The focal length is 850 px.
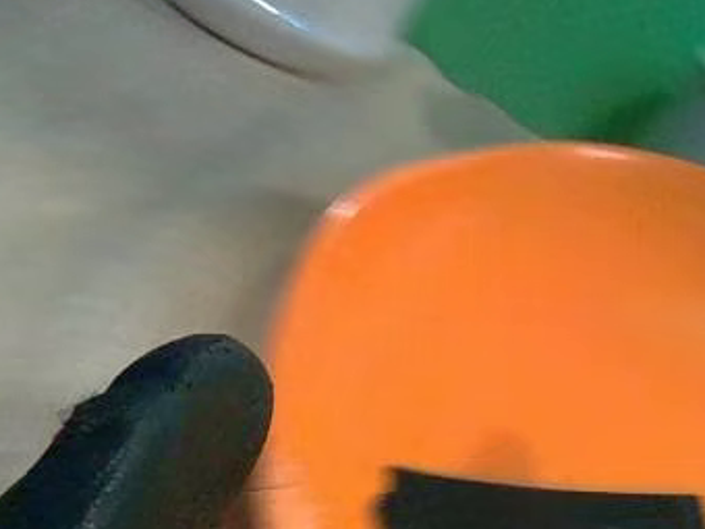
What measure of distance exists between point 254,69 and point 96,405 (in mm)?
254

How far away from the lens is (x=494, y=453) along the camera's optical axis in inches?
6.77

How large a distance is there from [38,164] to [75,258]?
0.03 meters

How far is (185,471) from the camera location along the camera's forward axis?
0.08m

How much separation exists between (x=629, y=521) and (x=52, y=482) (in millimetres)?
138

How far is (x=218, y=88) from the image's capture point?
295 millimetres

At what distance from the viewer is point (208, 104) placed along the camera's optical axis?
0.28 meters

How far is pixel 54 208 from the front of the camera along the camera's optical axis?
0.20 m

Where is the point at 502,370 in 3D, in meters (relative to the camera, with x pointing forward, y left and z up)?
(0.183, -0.033, -0.023)

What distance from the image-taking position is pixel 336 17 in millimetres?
315

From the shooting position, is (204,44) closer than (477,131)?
Yes

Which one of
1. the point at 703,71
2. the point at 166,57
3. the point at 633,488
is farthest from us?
the point at 703,71

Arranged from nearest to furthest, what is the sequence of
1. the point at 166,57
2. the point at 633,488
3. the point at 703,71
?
the point at 633,488
the point at 166,57
the point at 703,71

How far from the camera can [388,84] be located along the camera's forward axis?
1.221ft

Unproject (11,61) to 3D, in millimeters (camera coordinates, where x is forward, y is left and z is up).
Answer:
(243, 91, 54)

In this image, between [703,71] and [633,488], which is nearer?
[633,488]

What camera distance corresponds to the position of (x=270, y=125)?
11.51 inches

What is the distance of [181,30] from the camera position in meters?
0.31

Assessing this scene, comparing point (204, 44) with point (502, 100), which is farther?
point (502, 100)

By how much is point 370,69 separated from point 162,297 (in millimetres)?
202

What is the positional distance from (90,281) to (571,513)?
11.5 centimetres

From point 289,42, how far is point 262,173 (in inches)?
2.95

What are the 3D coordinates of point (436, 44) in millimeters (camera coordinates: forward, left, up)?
(415, -41, 106)
